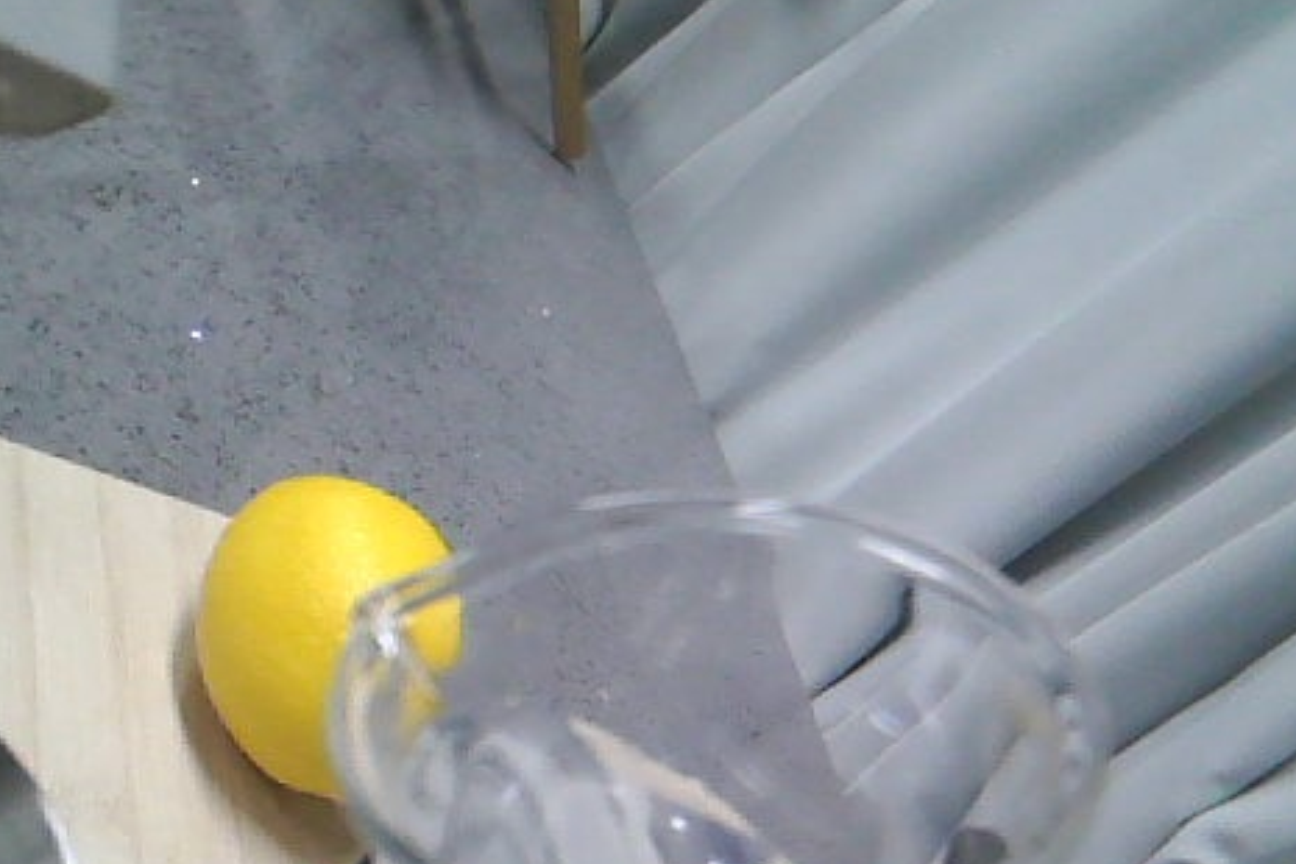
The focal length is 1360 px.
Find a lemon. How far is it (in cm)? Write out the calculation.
Location: (316, 542)
Endpoints: (240, 745), (363, 482)
Apparent size = sqrt((363 - 240)**2 + (745 - 482)**2) = 290 px
True size ~ 7.1 cm
Depth = focal length * true size / apparent size = 1360 * 7.1 / 290 = 33.3 cm
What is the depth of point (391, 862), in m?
0.10
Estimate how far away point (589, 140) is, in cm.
91.8
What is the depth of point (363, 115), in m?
0.66
